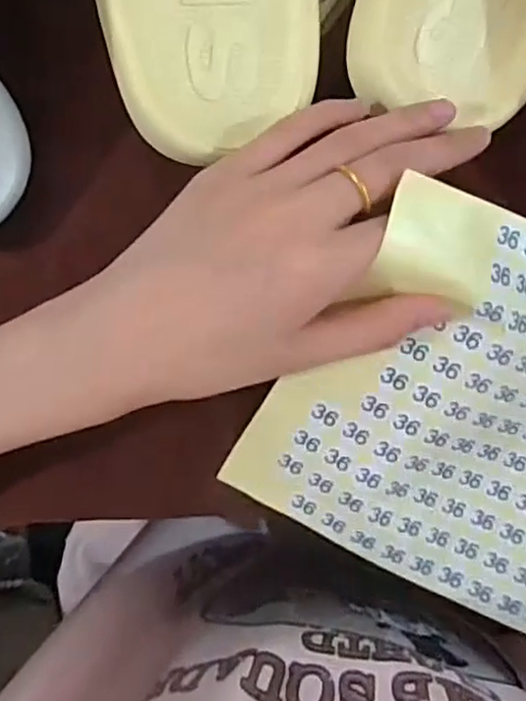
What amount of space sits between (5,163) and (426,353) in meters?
0.178

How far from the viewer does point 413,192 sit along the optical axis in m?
0.208

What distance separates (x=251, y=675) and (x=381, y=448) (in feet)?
0.288

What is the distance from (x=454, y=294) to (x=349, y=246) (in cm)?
4.6

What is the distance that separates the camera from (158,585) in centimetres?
36.9

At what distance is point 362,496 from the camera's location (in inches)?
10.94

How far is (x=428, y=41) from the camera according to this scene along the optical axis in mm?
232

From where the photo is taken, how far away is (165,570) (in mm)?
380

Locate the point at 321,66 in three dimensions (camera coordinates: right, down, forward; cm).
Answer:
(2.4, -11.4, 24.3)

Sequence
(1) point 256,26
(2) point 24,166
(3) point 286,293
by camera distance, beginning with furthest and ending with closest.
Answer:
(2) point 24,166
(1) point 256,26
(3) point 286,293

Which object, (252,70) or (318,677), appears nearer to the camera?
(252,70)

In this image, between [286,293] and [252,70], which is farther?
[252,70]

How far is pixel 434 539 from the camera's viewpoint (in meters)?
0.292

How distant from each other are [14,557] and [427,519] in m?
0.536

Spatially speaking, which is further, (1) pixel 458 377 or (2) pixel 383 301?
(1) pixel 458 377

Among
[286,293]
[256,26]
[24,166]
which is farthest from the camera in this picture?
[24,166]

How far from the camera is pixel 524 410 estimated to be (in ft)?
0.865

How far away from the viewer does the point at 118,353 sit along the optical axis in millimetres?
230

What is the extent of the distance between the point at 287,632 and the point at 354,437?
7.6cm

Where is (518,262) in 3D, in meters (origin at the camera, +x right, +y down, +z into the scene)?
(0.094, -0.033, 0.233)

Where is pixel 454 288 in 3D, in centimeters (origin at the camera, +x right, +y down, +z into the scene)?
(6.8, -2.3, 22.7)

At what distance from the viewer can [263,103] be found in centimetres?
23.8

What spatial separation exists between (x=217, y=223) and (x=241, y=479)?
116 mm
